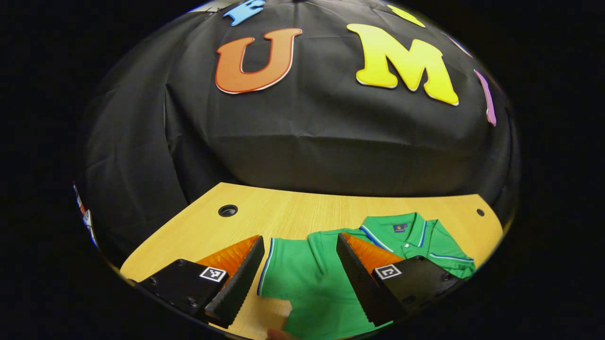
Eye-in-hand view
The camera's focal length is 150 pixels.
Estimate how far from the lens the wooden table at (293, 212) is. Measure in mm. Just the number.
327
From the camera, how far is the spot at (304, 157), in mm? Just the number.
394
What is the depth value of the spot at (245, 226), in mm? Just the number.
271
Distance between the spot at (304, 157) and the wooden table at (293, 212) please
Measure in mm. Just the number.
165
What's the distance from my viewpoint to the spot at (323, 107), in mm? Just the number.
332
Give me the depth of the spot at (264, 165). Measure in mm. Just the number.
435
Depth to the spot at (341, 222), please. Measure in mm. Just the number.
294
Please tell me the depth of the spot at (220, 267) as seen from the camera. Measure in mm. Just the number.
72
